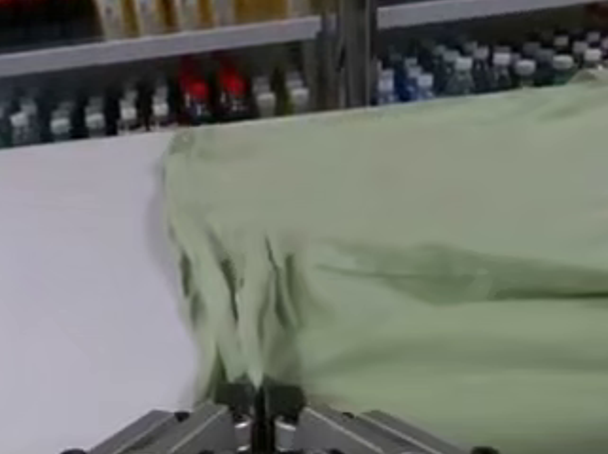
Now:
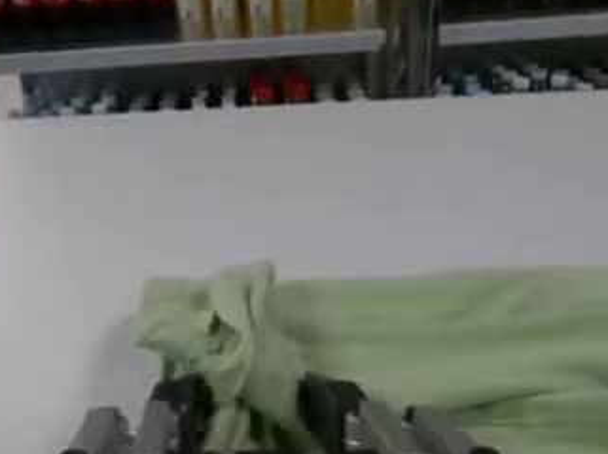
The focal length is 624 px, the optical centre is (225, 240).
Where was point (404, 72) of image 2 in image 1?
[342, 58]
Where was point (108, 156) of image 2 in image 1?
[2, 210]
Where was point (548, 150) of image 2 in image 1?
[532, 168]
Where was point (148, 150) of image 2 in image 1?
[52, 198]
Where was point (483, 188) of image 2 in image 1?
[467, 229]
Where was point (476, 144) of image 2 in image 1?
[447, 165]
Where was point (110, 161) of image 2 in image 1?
[3, 218]
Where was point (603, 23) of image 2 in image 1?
out of view
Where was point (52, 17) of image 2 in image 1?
out of view
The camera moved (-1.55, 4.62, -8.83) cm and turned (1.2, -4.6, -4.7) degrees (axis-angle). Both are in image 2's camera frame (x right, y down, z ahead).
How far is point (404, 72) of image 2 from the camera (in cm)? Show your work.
Match in image 1: (342, 58)
Lens distortion: small
With the camera's turn undone = (342, 58) rotated by (-1.2, 4.6, 4.7) degrees = (408, 81)
Shift in y = 81 - 72 = 9 px, too small to triangulate
Estimated depth ≈ 125.4 cm
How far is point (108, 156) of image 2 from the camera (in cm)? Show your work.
Match in image 1: (2, 210)
Lens distortion: small
With the camera's turn undone = (2, 210) rotated by (-1.2, 4.6, 4.7) degrees = (60, 208)
Shift in y = 208 - 156 = 52 px
Pixels from centre = 208 - 240 = -32 px
Depth = (focal length × move down - pixels from centre × move ahead) / shift = (624 × 4.62 - (-32) × (-8.83)) / 52 = (2882.88 - 282.56) / 52 = 2600.32 / 52 = 50.0 cm
